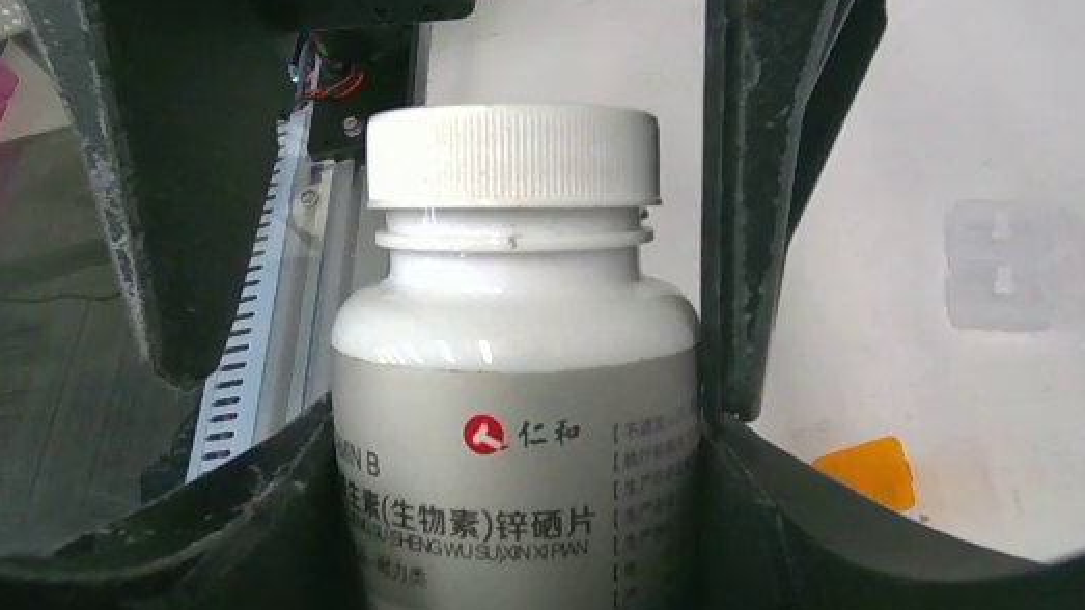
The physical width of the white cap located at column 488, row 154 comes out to 1.1 cm.
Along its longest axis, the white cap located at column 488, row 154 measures 3.7 cm.
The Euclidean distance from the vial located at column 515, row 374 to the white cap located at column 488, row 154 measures 2.6 cm.
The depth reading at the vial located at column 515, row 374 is 9.1 cm.
